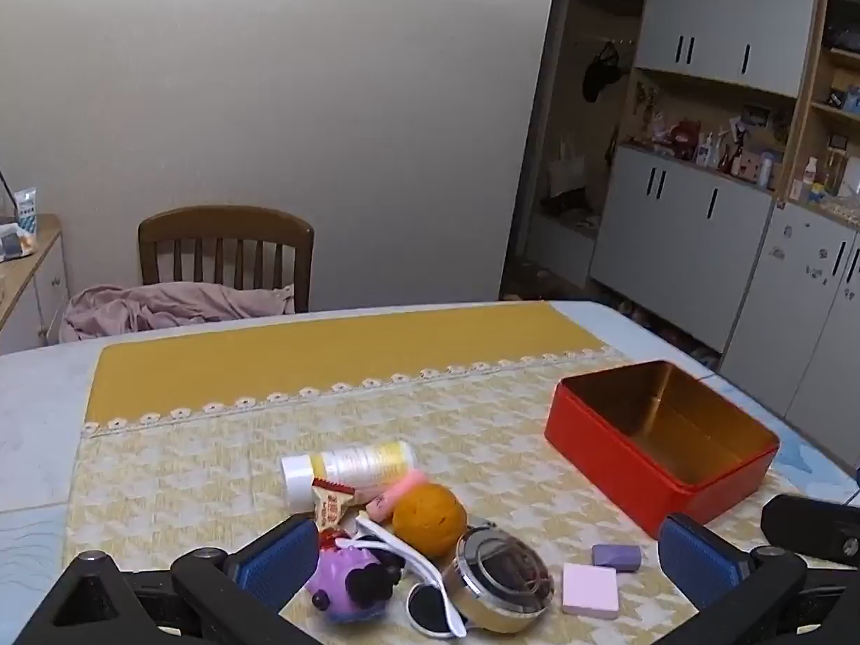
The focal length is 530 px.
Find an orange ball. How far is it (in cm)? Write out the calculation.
Pixel: (430, 519)
Endpoints: (410, 545), (450, 490)
Size in the image = √((450 - 410)² + (545 - 490)²) = 68 px
Actual size ≈ 4.9 cm
Distance = focal length × actual size / size in the image = 530 × 4.9 / 68 = 38.2 cm
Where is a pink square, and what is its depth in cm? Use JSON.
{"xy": [590, 593], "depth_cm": 36.4}
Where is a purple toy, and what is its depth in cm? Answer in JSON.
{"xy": [351, 586], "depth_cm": 29.5}
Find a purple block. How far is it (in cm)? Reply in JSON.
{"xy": [621, 557], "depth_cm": 39.6}
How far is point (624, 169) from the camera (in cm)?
263.0
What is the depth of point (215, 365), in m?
0.55
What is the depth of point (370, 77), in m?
1.14
